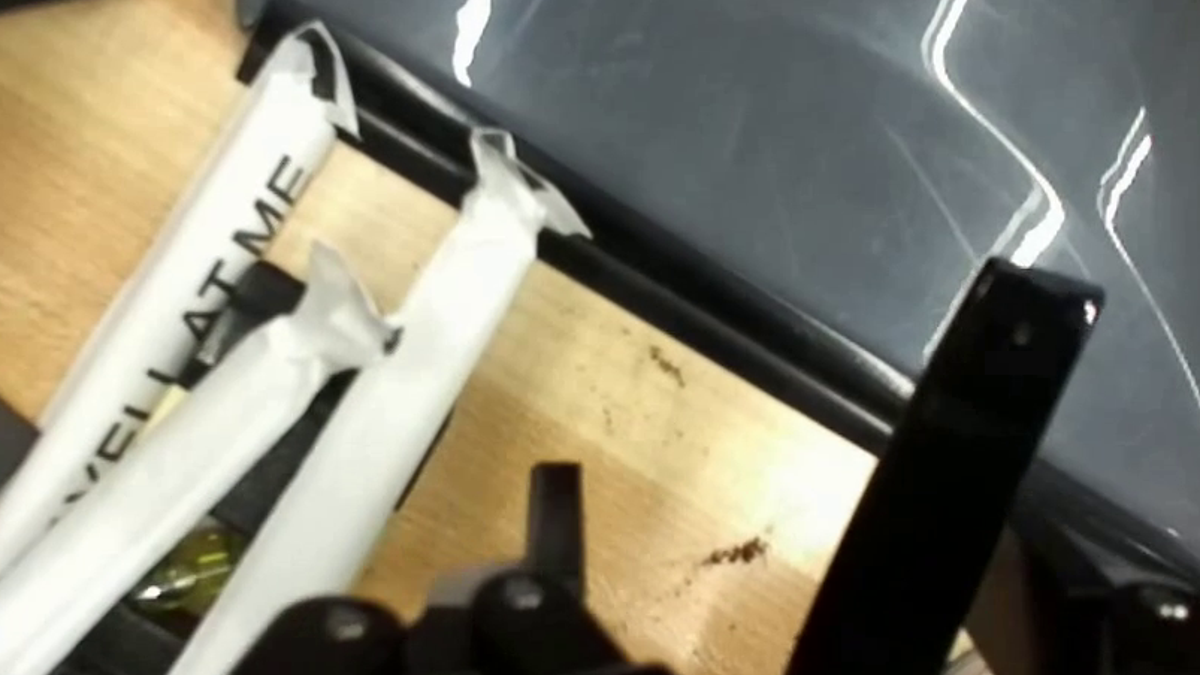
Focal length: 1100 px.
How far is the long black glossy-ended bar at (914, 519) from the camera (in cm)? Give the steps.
True size: about 1.7 cm
Opposite edges: (863, 497), (993, 553)
Apparent size = sqrt((993 - 863)^2 + (553 - 497)^2) = 142 px
Distance from the camera = focal length * true size / apparent size = 1100 * 1.7 / 142 = 13.2 cm
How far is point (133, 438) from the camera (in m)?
0.17
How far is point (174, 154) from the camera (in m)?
0.19
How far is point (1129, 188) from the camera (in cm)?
22.1
